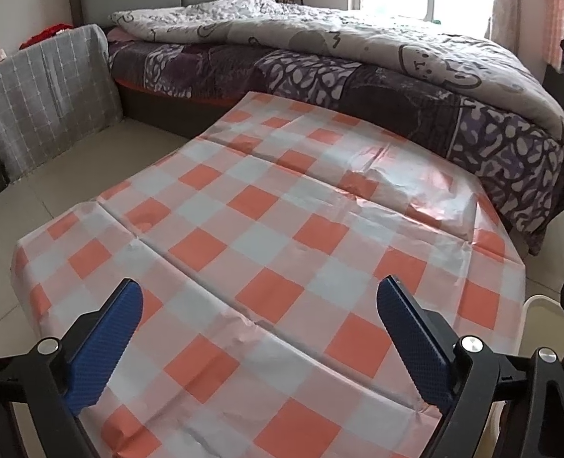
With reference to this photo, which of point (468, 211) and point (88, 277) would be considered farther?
point (468, 211)

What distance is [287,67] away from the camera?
2.341 feet

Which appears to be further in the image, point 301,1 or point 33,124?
point 301,1

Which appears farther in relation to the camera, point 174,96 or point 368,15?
point 368,15

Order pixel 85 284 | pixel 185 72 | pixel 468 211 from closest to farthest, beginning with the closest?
pixel 85 284
pixel 468 211
pixel 185 72

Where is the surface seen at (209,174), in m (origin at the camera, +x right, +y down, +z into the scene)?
(-0.121, -0.091, 0.500)

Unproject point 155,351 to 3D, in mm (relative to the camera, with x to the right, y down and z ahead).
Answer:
(-129, 131, 284)

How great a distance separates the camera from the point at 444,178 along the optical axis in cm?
49.0

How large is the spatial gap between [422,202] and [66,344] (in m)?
0.47

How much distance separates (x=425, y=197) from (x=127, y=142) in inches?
47.06

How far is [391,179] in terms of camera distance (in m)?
0.48

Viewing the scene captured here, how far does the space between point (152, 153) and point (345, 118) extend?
0.80 meters

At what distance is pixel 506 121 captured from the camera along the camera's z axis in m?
0.49

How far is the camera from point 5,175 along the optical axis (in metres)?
0.94

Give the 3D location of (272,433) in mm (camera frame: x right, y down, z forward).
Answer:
(-5, 184, 230)

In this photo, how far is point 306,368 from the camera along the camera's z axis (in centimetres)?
27.7

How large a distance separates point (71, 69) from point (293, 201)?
4.159 feet

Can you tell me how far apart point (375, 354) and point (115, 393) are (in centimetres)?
26.3

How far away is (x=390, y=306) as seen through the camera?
9.9cm

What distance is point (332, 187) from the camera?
1.549 feet

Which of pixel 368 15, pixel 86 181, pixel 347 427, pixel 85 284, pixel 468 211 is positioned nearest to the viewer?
pixel 347 427

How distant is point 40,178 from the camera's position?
39.04 inches

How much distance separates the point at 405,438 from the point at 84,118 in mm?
1569
